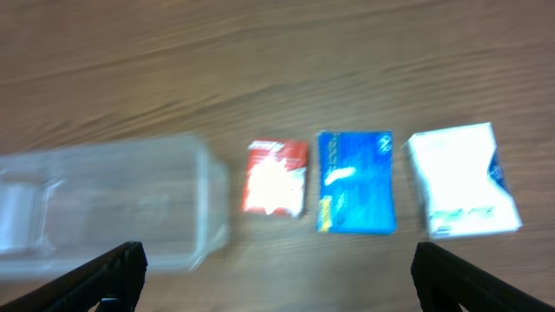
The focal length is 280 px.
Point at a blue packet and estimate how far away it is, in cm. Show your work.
Location: (357, 211)
Endpoints: (356, 132), (356, 232)
Apparent size = 232 - 132 = 100 px
True size ≈ 11.4 cm
Depth = focal length · true size / apparent size = 280 · 11.4 / 100 = 31.9 cm
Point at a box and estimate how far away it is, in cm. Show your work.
Location: (465, 198)
Endpoints: (449, 128), (475, 234)
Apparent size = √((475 - 449)² + (234 - 128)²) = 109 px
True size ≈ 11.0 cm
Depth = focal length · true size / apparent size = 280 · 11.0 / 109 = 28.3 cm
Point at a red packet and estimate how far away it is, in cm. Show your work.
Location: (276, 168)
Endpoints: (271, 214), (279, 139)
Apparent size = √((279 - 271)² + (214 - 139)²) = 75 px
True size ≈ 8.9 cm
Depth = focal length · true size / apparent size = 280 · 8.9 / 75 = 33.2 cm
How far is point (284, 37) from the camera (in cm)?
40.9
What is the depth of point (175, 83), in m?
0.426
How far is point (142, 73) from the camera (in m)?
0.443
